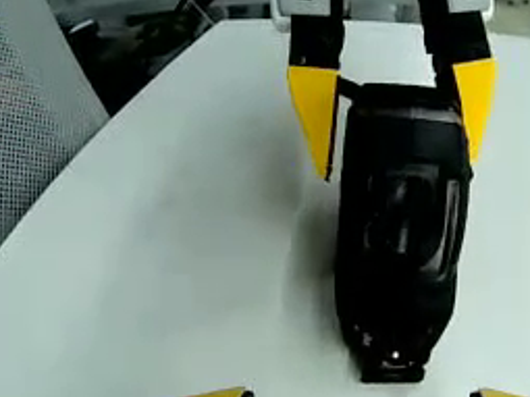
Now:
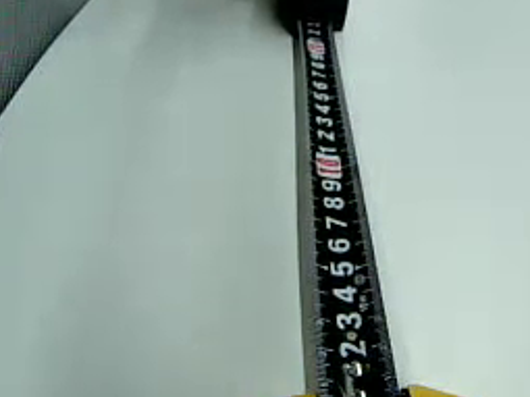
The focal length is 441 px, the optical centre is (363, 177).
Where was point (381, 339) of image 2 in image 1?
out of view
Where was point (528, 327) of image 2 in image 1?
out of view
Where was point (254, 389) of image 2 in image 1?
out of view
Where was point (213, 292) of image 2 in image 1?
out of view
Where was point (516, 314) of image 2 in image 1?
out of view
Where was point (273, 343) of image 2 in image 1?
out of view
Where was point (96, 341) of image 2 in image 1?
out of view
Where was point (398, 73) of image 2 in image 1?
out of view
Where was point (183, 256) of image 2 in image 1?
out of view
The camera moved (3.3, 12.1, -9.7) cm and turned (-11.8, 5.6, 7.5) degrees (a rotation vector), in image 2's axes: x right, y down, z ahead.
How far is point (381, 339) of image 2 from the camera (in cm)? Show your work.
Same point in image 1: out of view, so can't triangulate
Depth by eye ≈ 13.1 cm
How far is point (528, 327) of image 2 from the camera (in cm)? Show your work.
Same point in image 1: out of view, so can't triangulate
Depth by eye ≈ 14.5 cm
